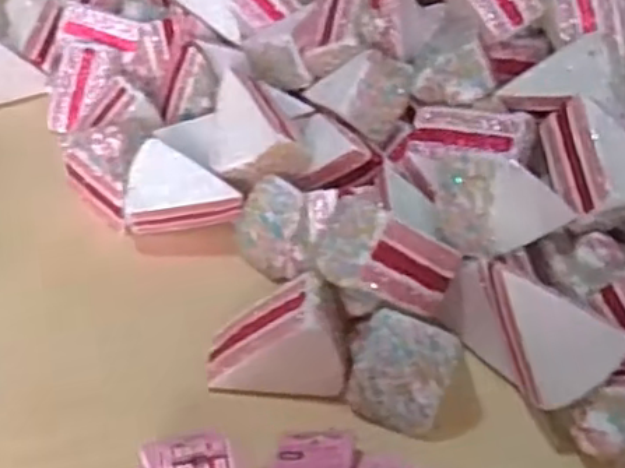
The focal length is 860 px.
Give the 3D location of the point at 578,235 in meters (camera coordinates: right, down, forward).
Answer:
(0.188, -0.001, 0.633)

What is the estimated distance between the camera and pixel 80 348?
1.851 ft

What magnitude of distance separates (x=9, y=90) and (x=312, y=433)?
47.6cm

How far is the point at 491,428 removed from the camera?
564 mm

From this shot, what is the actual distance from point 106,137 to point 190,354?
205mm

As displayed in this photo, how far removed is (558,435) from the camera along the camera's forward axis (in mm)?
552

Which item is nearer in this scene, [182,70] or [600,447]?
[600,447]

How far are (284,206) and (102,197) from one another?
15.1cm

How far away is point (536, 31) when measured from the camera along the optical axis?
75.3 centimetres

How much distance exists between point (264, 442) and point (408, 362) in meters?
0.098

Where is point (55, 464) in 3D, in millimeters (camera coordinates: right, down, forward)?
(-149, 132, 498)

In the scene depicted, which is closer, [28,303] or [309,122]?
[28,303]

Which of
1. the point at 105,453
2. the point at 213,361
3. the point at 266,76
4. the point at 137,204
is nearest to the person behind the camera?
the point at 105,453

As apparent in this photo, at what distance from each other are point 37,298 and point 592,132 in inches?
16.13

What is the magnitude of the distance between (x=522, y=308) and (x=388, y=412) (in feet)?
0.342

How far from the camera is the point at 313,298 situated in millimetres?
538

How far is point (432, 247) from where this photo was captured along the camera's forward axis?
56.7cm

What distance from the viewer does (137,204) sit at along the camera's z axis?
63.8 centimetres

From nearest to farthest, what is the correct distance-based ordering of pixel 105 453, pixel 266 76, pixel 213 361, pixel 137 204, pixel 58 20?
pixel 105 453 → pixel 213 361 → pixel 137 204 → pixel 266 76 → pixel 58 20

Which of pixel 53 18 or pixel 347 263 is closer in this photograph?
pixel 347 263

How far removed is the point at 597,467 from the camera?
1.768 feet

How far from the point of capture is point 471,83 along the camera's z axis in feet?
2.277

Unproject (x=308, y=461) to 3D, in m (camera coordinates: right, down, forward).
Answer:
(-0.004, 0.128, 0.501)
